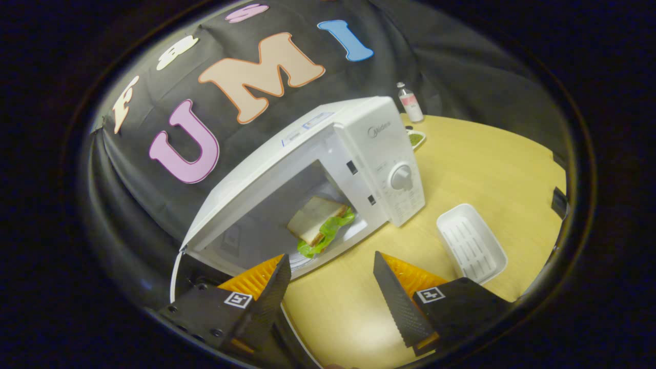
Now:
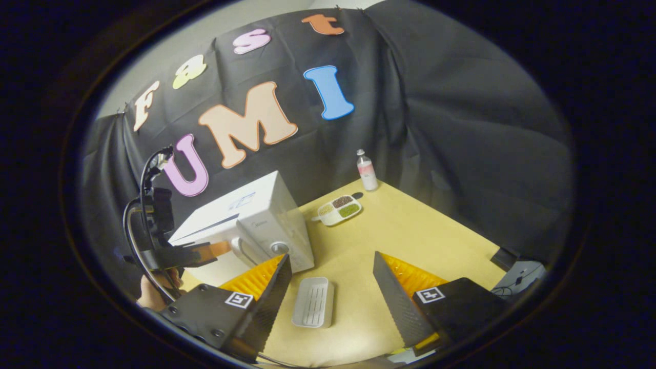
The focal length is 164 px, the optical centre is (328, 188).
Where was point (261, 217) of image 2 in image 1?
[382, 115]
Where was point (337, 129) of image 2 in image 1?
[363, 70]
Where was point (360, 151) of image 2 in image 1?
[400, 84]
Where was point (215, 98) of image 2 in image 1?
[216, 57]
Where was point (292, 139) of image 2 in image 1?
[319, 81]
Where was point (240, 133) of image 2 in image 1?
[257, 80]
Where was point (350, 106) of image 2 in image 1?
[370, 51]
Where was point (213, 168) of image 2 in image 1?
[225, 132]
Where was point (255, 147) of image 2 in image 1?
[279, 93]
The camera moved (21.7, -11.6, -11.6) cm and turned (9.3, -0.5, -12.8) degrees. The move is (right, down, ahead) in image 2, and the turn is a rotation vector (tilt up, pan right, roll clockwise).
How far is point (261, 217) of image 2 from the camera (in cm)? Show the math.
In image 1: (382, 115)
Lens distortion: too large to triangulate
Depth by eye ≈ 30.0 cm
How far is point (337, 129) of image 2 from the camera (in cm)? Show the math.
In image 1: (363, 70)
Lens distortion: too large to triangulate
Depth by eye ≈ 68.2 cm
